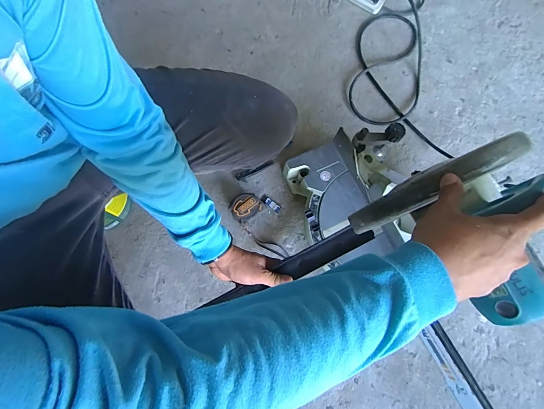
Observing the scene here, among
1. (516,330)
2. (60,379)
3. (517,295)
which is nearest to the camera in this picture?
(60,379)

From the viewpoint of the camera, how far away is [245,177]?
0.813 metres

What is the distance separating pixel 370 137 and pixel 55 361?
64.8cm

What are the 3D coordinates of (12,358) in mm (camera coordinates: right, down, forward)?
(-136, 80, 155)

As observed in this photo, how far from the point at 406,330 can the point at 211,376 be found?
15.1 cm

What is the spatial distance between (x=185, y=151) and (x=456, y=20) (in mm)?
1049

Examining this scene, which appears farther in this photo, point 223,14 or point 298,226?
point 223,14

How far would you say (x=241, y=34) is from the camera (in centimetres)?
94.0

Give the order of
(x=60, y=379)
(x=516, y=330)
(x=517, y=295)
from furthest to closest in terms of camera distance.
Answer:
(x=516, y=330), (x=517, y=295), (x=60, y=379)

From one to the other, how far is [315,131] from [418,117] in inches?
12.22

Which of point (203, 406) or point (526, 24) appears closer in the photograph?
point (203, 406)

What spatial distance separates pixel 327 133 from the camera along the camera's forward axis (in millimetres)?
853

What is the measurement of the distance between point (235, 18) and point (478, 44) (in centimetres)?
79.0

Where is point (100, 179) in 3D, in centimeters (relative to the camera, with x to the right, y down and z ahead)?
(-25.3, -3.7, 43.7)

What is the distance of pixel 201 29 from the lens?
94.2 centimetres

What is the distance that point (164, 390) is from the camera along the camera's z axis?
175 mm

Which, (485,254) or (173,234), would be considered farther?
(173,234)

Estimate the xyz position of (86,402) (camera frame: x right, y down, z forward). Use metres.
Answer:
(-0.098, 0.105, 0.157)

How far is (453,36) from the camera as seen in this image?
951 millimetres

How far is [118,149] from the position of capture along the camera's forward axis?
1.178 feet

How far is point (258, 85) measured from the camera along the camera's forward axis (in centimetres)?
43.7

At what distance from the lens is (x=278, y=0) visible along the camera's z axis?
3.180 feet

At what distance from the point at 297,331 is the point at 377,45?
99.2 centimetres
